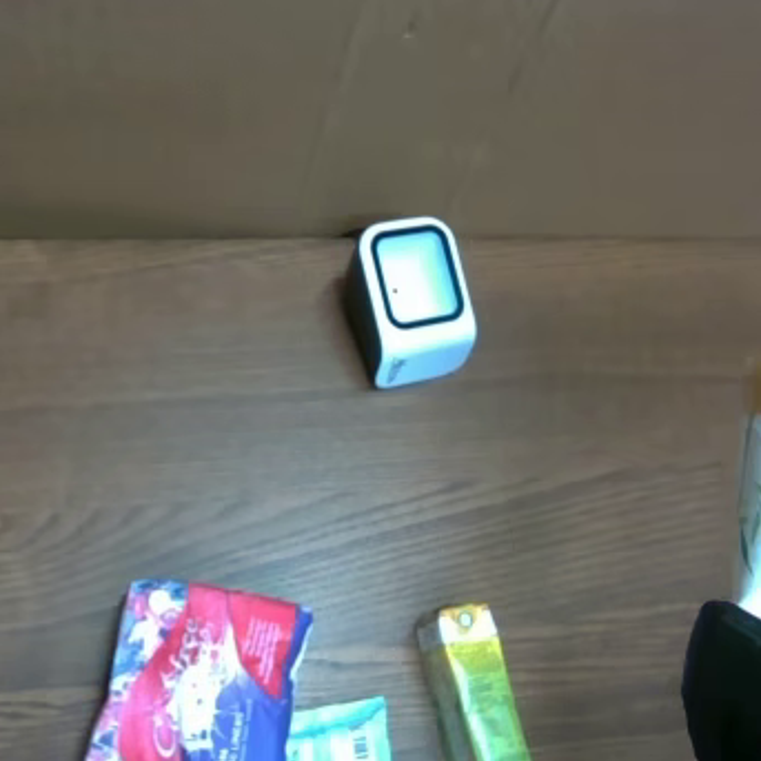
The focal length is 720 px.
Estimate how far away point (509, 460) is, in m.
0.632
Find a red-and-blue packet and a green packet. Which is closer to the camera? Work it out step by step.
Red-and-blue packet: at (194, 719), depth: about 43.3 cm
Green packet: at (475, 702), depth: about 48.0 cm
Depths: 43.3 < 48.0
Answer: red-and-blue packet
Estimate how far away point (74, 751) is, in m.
0.475
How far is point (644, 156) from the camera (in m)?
0.669
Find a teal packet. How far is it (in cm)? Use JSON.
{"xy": [336, 746], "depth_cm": 48.2}
